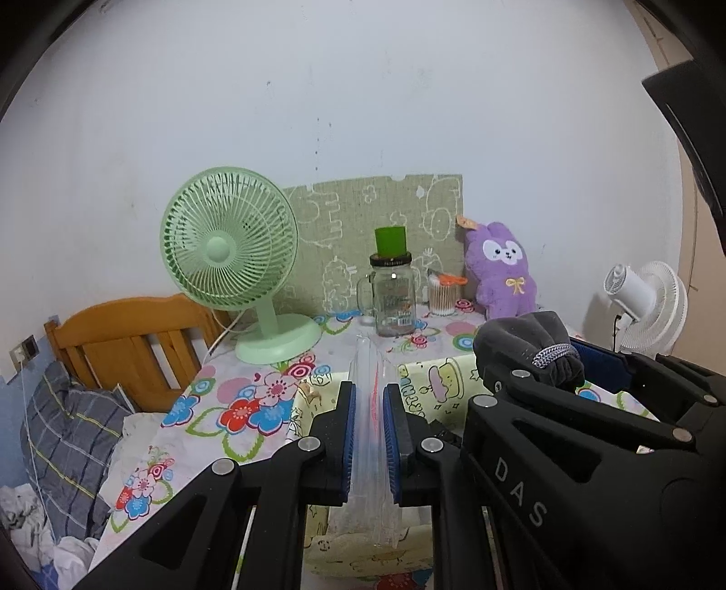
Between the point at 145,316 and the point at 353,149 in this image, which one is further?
the point at 145,316

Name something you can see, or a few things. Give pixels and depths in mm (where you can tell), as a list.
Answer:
- clear plastic zip bag [368,377]
- pouch [527,345]: 116 mm

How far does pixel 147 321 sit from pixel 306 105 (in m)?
0.644

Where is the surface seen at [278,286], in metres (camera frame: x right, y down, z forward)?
(-0.131, -0.047, 0.403)

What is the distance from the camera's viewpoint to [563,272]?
1.997ft

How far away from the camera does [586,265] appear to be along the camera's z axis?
603 mm

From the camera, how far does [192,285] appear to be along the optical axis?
13.92 inches

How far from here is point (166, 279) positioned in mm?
560

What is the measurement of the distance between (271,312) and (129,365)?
587 mm

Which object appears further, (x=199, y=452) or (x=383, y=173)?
(x=383, y=173)

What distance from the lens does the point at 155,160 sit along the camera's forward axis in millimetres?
441

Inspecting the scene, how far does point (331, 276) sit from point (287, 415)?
1.107 feet

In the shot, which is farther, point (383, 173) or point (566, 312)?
point (566, 312)

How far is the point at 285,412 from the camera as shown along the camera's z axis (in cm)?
33.9

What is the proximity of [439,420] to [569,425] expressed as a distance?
207mm

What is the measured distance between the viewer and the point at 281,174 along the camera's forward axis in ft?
1.641

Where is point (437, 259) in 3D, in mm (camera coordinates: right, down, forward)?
(155, -127, 588)

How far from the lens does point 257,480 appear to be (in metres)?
0.061
